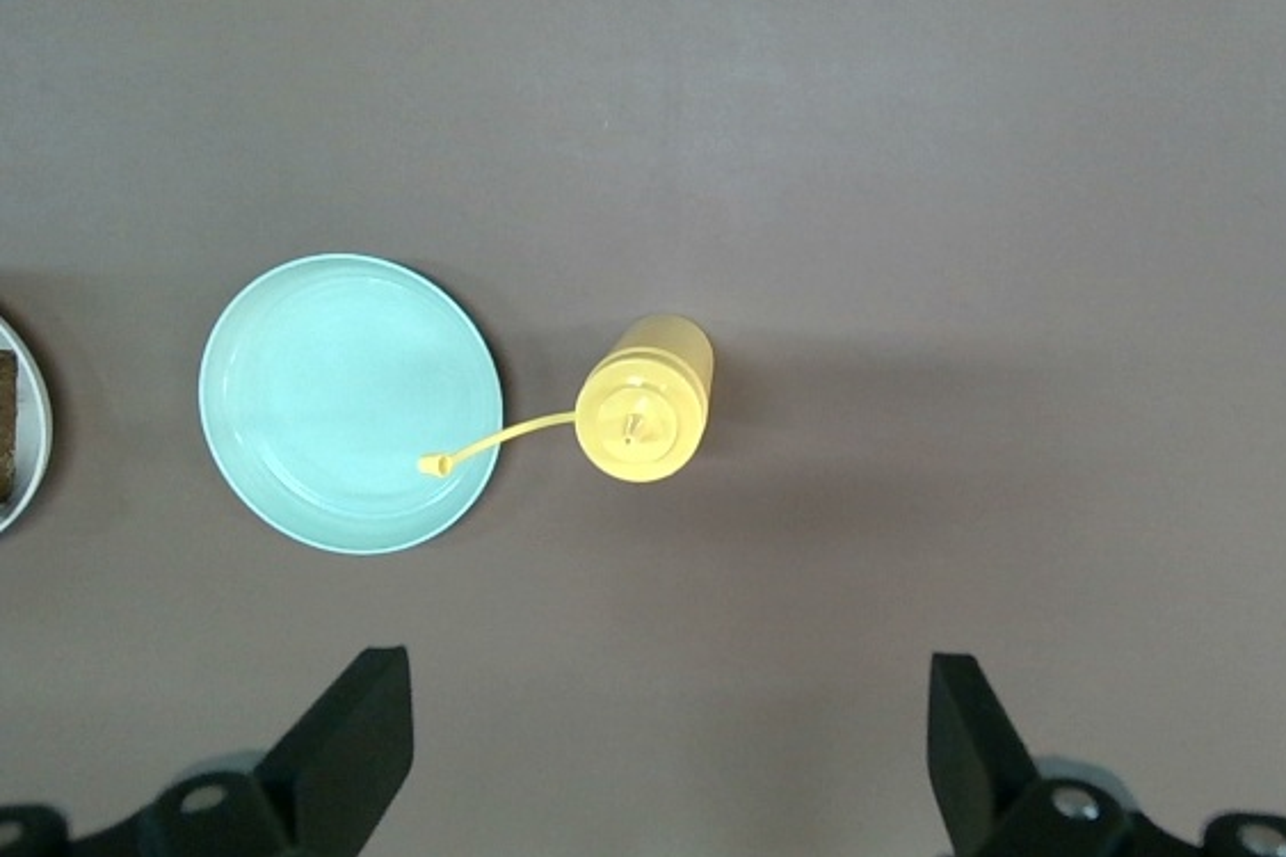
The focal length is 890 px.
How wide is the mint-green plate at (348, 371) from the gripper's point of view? About 195 mm
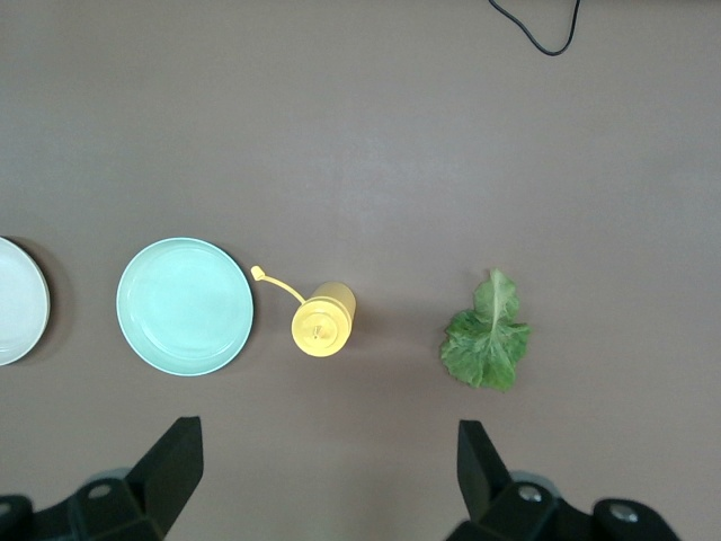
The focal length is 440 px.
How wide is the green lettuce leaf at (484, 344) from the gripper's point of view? About 108 mm
